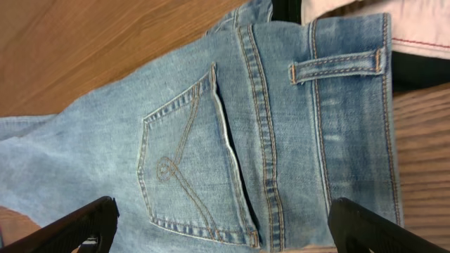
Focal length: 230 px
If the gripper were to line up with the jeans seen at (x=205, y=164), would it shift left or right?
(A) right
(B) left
B
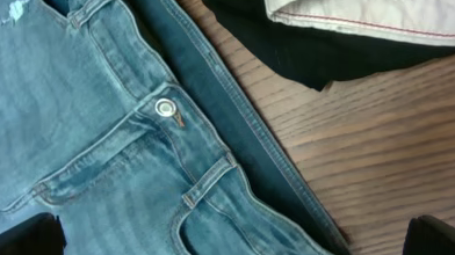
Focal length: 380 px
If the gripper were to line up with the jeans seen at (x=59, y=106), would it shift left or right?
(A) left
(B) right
A
